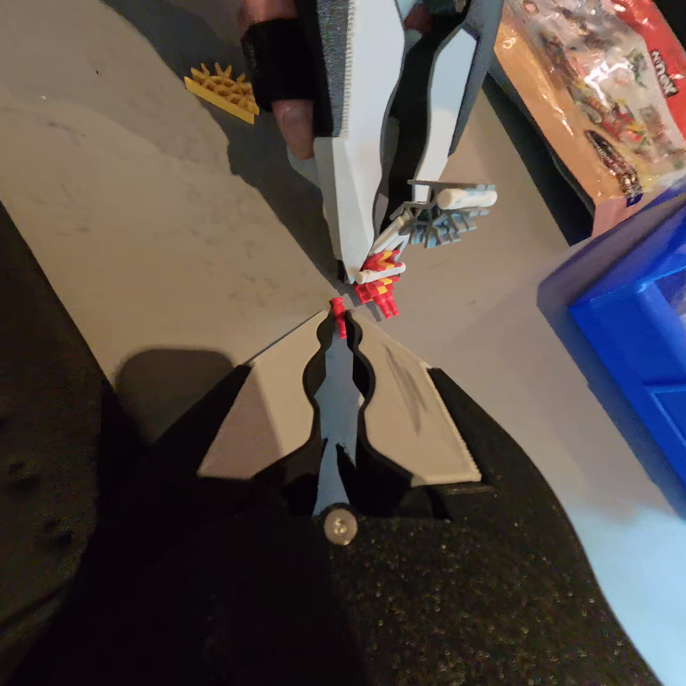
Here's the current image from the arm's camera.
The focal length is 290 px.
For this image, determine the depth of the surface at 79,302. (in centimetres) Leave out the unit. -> 12.5
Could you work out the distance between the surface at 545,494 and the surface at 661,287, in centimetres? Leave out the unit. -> 28.4
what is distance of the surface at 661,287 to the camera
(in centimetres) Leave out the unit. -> 23.2
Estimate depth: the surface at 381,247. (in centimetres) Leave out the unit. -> 13.3
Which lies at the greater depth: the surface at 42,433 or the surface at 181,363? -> surface at 181,363
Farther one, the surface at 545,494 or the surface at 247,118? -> surface at 247,118
